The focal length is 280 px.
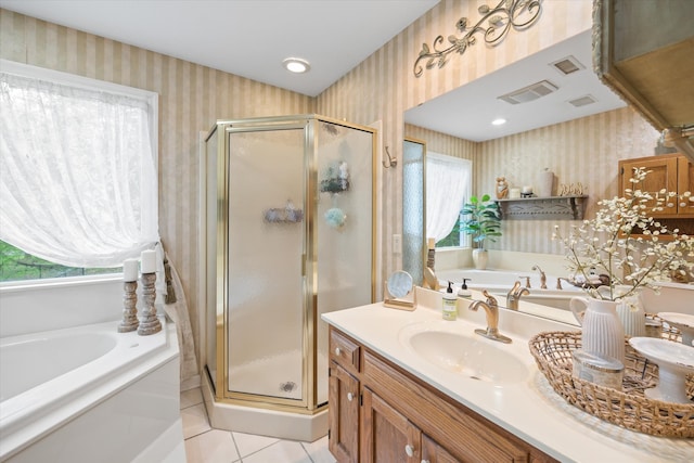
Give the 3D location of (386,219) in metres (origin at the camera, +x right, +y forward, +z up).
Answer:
(0.27, 1.92, 0.08)

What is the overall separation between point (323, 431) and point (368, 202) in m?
1.52

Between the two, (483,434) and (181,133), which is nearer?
(483,434)

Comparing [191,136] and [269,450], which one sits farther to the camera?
[191,136]

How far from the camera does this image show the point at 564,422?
25.9 inches

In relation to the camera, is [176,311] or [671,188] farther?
[176,311]

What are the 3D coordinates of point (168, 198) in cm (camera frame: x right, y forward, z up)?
(-136, 214, 25)

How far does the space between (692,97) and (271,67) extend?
2386 mm

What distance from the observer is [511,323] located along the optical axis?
48.7 inches

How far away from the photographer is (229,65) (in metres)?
2.22

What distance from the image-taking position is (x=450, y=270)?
155cm

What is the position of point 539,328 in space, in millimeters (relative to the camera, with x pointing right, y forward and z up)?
(785, 1145, -394)

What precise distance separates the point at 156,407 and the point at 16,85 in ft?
6.81

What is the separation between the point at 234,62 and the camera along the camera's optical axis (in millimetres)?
2174

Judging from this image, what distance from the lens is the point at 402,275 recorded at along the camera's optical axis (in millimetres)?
1646

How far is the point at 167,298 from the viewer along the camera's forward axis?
2.09 meters

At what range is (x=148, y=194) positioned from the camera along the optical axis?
2.04m

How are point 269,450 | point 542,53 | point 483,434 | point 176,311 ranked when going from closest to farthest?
point 483,434
point 542,53
point 269,450
point 176,311

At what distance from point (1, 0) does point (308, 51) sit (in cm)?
173

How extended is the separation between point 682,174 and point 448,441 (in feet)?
3.46

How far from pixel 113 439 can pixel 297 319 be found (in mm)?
994

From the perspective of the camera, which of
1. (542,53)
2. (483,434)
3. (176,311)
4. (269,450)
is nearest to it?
(483,434)

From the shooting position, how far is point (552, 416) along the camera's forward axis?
26.6 inches
